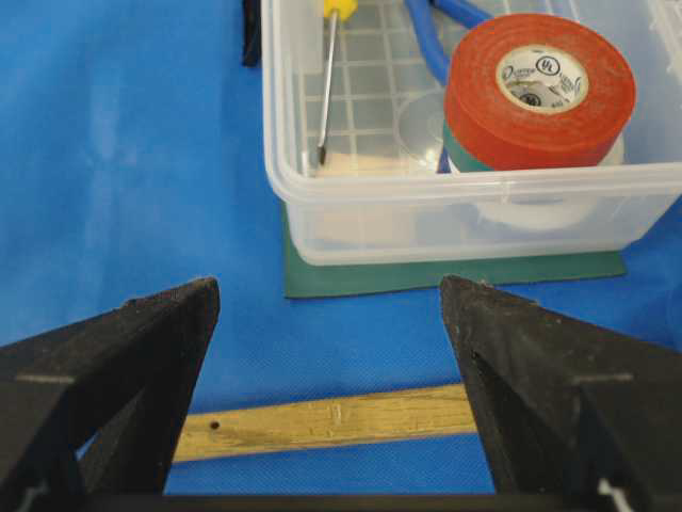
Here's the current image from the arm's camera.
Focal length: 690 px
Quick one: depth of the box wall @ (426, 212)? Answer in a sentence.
The distance from the camera to the box wall @ (426, 212) is 11.3 inches.
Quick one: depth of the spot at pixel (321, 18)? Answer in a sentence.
The distance from the camera to the spot at pixel (321, 18) is 14.1 inches.
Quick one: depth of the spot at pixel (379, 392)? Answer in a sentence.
The distance from the camera to the spot at pixel (379, 392) is 11.7 inches.
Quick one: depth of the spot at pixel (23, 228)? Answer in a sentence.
The distance from the camera to the spot at pixel (23, 228) is 13.5 inches.
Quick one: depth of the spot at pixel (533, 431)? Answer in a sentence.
The distance from the camera to the spot at pixel (533, 431) is 4.8 inches.
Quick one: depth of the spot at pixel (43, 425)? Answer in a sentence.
The distance from the camera to the spot at pixel (43, 425) is 3.2 inches.
